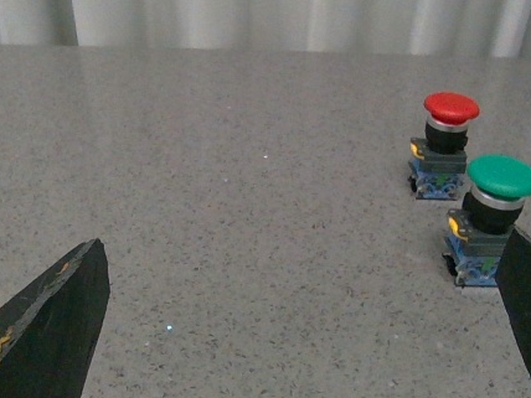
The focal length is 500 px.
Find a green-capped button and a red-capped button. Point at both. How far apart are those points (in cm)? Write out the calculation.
Green-capped button: pixel (503, 176), depth ≈ 27.1 cm
Red-capped button: pixel (450, 108), depth ≈ 35.1 cm
Difference across the image ≈ 4.4 cm
Depth difference = 35.1 - 27.1 = 8.0 cm
Straight-line distance = sqrt(difference across the image^2 + depth difference^2) = sqrt(4.4^2 + 8.0^2) = 9.1 cm
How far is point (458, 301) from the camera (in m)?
0.289
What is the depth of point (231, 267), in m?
0.312
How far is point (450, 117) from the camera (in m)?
0.347
